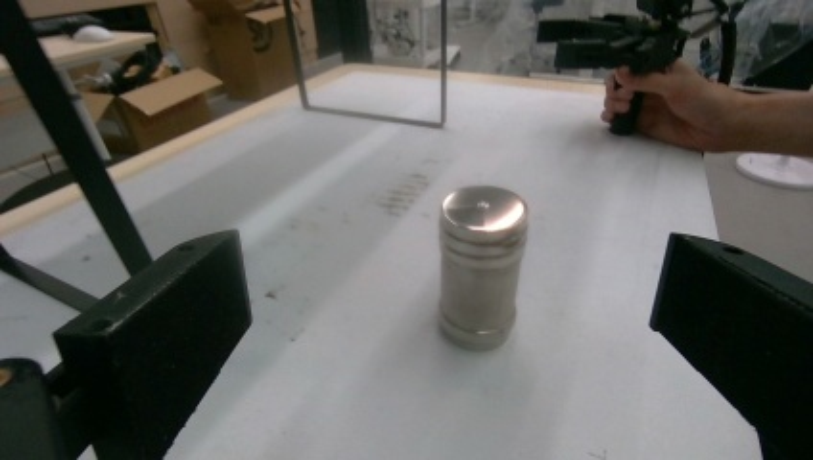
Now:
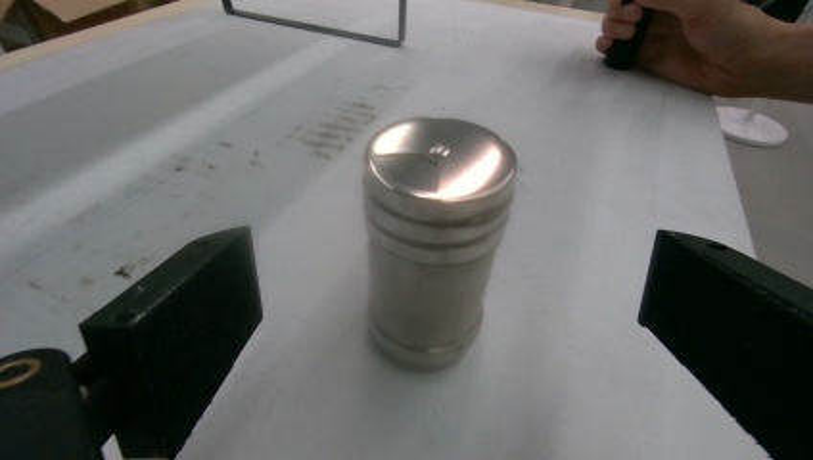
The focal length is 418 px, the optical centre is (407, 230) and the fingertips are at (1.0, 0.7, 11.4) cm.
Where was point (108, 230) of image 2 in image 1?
[255, 269]
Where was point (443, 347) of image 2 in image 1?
[489, 330]
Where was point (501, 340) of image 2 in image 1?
[530, 332]
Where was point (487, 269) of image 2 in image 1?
[516, 277]
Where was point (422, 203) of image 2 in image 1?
[475, 232]
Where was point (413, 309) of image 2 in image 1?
[469, 302]
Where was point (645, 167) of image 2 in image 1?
[641, 211]
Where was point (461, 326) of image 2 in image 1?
[500, 315]
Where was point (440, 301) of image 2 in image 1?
[486, 295]
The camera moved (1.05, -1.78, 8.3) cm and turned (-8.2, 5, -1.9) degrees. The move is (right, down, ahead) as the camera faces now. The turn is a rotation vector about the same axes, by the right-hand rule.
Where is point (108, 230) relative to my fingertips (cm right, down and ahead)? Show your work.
In image 1: (255, 269)
Lens distortion: small
Corrected for the turn = (255, 269) rotated by (8.2, -5, 1.9) degrees = (212, 203)
Shift in x = 212 - 108 = 104 px
Pixels from centre = 212 - 407 = -195 px
Depth = (focal length * move right - pixels from centre * move ahead) / shift = (418 * 1.05 - (-195) * 8.3) / 104 = (438.9 - (-1618.5)) / 104 = 2057.4 / 104 = 19.8 cm
Right of the camera = (x - centre x) * depth / focal length = (108 - 407) * 19.8 / 418 = -14.2 cm
Down from the camera = (y - centre y) * depth / focal length = (230 - 230) * 19.8 / 418 = 0.0 cm
Offset = (right, down, depth) - fingertips = (-14.2, 0.0, 19.8) - (1.0, 0.7, 11.4) = (-15.2, -0.7, 8.4) cm
Would closing now pinch that exact spot? no
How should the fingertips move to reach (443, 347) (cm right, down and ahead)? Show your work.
In image 1: (489, 330)
Lens distortion: small
Corrected for the turn = (489, 330) rotated by (8.2, -5, 1.9) degrees = (448, 270)
Shift in y = 270 - 347 = -77 px
Pixels from centre = 270 - 230 = 40 px
Depth = (focal length * move down - pixels from centre * move ahead) / shift = (418 * (-1.78) - 40 * 8.3) / (-77) = (-744.04 - 332) / (-77) = -1076.04 / (-77) = 14.0 cm
Right of the camera = (x - centre x) * depth / focal length = (443 - 407) * 14.0 / 418 = 1.2 cm
Down from the camera = (y - centre y) * depth / focal length = (347 - 230) * 14.0 / 418 = 3.9 cm
Offset = (right, down, depth) - fingertips = (1.2, 3.9, 14.0) - (1.0, 0.7, 11.4) = (0.2, 3.2, 2.6) cm
Would closing now pinch that exact spot? no
